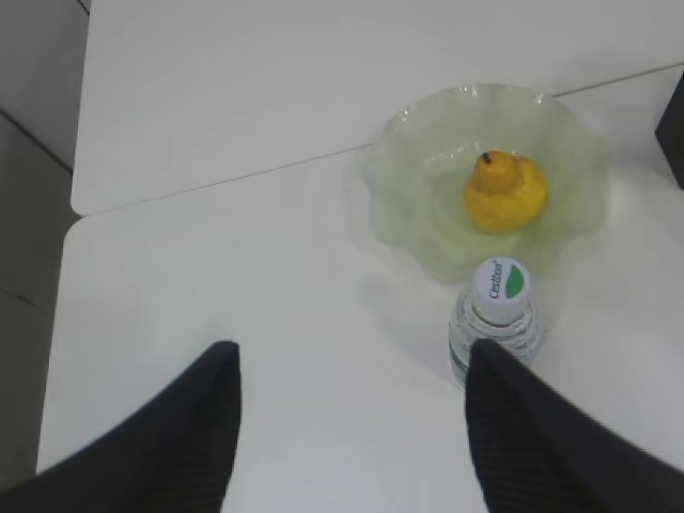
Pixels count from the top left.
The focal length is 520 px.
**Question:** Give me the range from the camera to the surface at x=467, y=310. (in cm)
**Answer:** The depth is 33 cm.

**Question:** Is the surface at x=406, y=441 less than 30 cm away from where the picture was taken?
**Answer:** no

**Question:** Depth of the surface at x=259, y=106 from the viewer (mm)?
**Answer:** It's roughly 649 mm from the lens.

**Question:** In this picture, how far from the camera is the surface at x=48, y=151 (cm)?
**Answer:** 137 cm from the camera.

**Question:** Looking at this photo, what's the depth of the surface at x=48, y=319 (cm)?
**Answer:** About 126 cm.

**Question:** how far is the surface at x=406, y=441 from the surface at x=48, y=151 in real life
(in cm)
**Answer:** Roughly 130 cm in a straight line.

